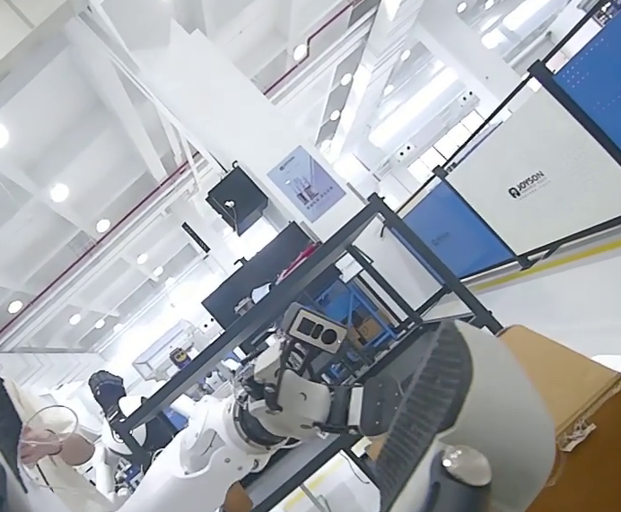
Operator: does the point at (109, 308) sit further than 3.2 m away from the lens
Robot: Yes
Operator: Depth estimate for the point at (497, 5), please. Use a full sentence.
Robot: The z-distance from the camera to the point at (497, 5) is 6.743 m.
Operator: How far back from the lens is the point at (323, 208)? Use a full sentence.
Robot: The depth of the point at (323, 208) is 3.814 m.
